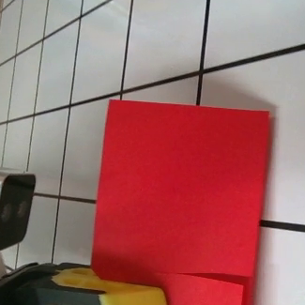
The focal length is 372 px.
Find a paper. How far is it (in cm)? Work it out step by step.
Location: (181, 188)
Endpoints: (93, 245), (256, 263)
Size in the image = sqrt((256 - 93)^2 + (263 - 245)^2) = 164 px
True size: about 9.5 cm
Depth = focal length * true size / size in the image = 372 * 9.5 / 164 = 21.5 cm
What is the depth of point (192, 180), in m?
0.21
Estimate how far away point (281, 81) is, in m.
0.21
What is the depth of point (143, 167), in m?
0.21
